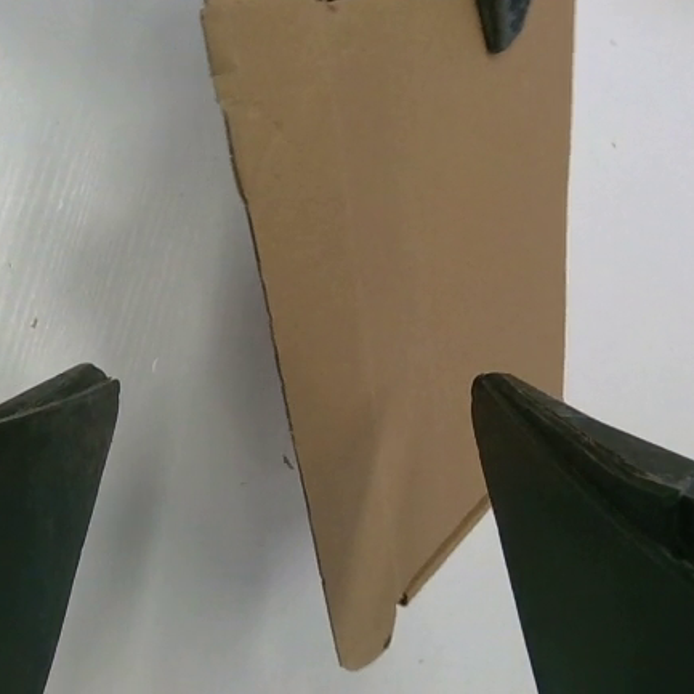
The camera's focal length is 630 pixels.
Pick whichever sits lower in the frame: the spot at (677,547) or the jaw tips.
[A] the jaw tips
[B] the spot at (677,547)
[B]
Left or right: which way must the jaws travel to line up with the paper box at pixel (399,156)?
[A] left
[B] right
[B]
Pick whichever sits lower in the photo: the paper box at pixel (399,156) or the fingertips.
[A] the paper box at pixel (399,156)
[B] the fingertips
[B]
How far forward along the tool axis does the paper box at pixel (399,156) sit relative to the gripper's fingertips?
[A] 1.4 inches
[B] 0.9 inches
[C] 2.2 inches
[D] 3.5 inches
[C]
